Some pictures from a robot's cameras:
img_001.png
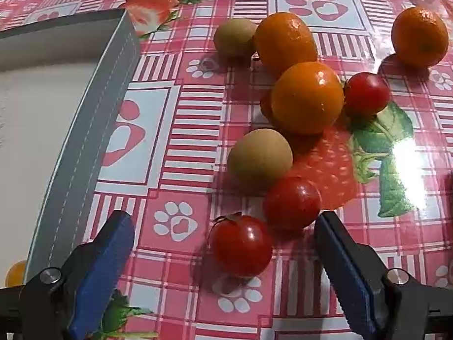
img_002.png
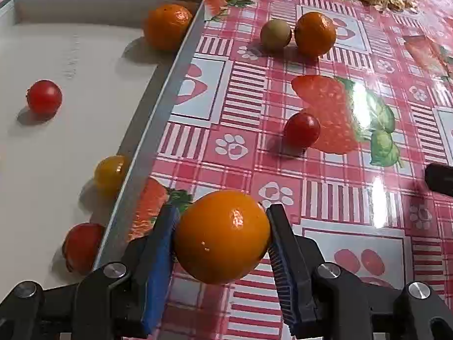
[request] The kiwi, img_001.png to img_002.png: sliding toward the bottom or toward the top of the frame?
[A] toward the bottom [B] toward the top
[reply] [B] toward the top
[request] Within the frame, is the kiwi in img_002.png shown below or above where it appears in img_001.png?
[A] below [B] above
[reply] [B] above
